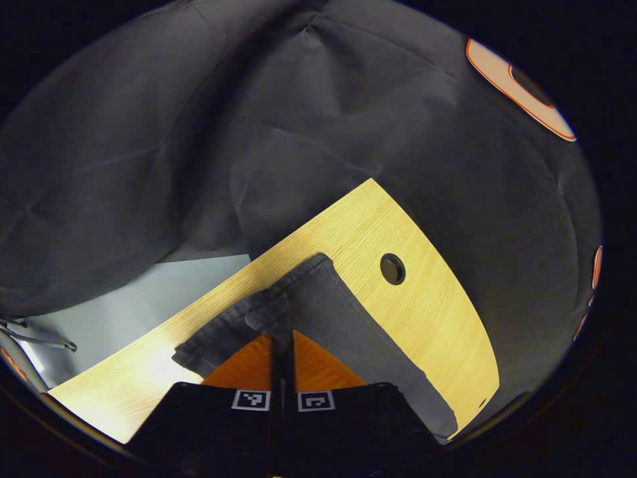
Comparing the wooden table at 429,312 with pixel 146,329, the nearer to the camera is the wooden table at 429,312.
The pale floor at 138,305 appears at a camera distance of 77.3 centimetres.
Pixel 211,270 has a depth from the camera of 107.1 centimetres.
Looking through the camera, pixel 448,326 is about 35.8 centimetres away.
